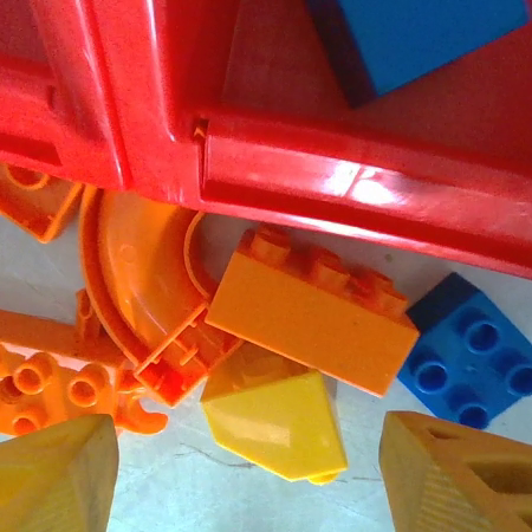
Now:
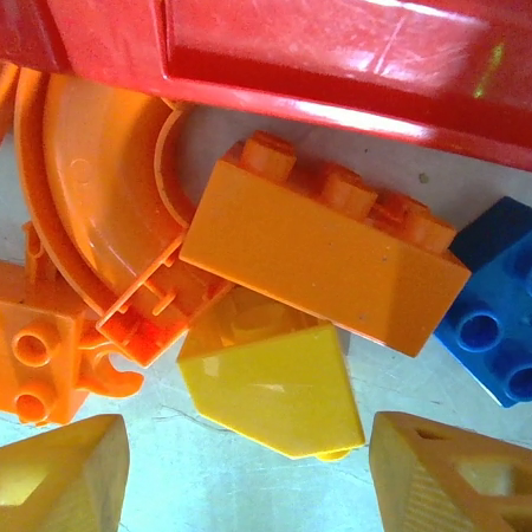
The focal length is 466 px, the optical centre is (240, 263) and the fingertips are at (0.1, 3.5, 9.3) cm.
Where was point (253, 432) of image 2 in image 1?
[259, 458]
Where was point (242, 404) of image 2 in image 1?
[250, 435]
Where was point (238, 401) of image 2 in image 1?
[246, 433]
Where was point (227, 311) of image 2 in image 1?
[237, 363]
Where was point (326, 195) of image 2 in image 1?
[312, 275]
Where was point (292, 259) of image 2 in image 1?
[288, 322]
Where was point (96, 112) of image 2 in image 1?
[140, 214]
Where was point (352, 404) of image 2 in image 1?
[338, 435]
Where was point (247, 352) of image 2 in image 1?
[255, 394]
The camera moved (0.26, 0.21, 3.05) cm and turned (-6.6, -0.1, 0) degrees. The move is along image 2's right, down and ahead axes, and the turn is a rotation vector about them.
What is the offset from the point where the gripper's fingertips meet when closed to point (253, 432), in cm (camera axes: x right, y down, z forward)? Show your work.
Same point in image 1: (259, 458)
Lens distortion: small
Without the rotation = (259, 458) rotated by (6.6, 0.1, 0) degrees = (259, 398)
Parallax in y = 398 - 432 = -34 px
Pixels from centre = 398 - 263 = 135 px
Depth = (focal length * move down - pixels from centre * move ahead) / parallax = (466 * 0.21 - 135 * 3.05) / (-34) = (97.86 - 411.75) / (-34) = -313.89 / (-34) = 9.2 cm
Right of the camera = (x - centre x) * depth / focal length = (253 - 240) * 9.2 / 466 = 0.3 cm
Down from the camera = (y - centre y) * depth / focal length = (432 - 263) * 9.2 / 466 = 3.3 cm
From the fingertips = (right, down, depth) - fingertips = (0.3, 3.3, 9.2) - (0.1, 3.5, 9.3) = (0.2, -0.2, -0.1) cm
Would closing now pinch that exact spot? yes
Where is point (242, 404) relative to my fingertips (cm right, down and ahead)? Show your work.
Same point in image 1: (250, 435)
Lens distortion: small
Without the rotation = (250, 435) rotated by (6.6, 0.1, 0) degrees = (250, 376)
Parallax in y = 376 - 404 = -28 px
Pixels from centre = 376 - 263 = 113 px
Depth = (focal length * move down - pixels from centre * move ahead) / parallax = (466 * 0.21 - 113 * 3.05) / (-28) = (97.86 - 344.65) / (-28) = -246.79 / (-28) = 8.8 cm
Right of the camera = (x - centre x) * depth / focal length = (242 - 240) * 8.8 / 466 = 0.0 cm
Down from the camera = (y - centre y) * depth / focal length = (404 - 263) * 8.8 / 466 = 2.7 cm
From the fingertips = (right, down, depth) - fingertips = (0.0, 2.7, 8.8) - (0.1, 3.5, 9.3) = (-0.1, -0.8, -0.5) cm
Would closing now pinch that exact spot? yes
